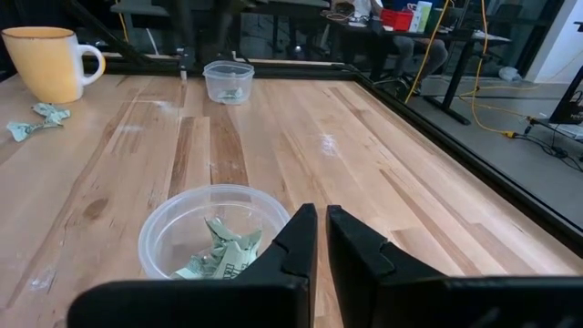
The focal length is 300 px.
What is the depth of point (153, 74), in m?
0.647
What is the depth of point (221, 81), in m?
0.530
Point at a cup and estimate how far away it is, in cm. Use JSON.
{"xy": [46, 49], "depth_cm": 42.4}
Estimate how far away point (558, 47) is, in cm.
350.3
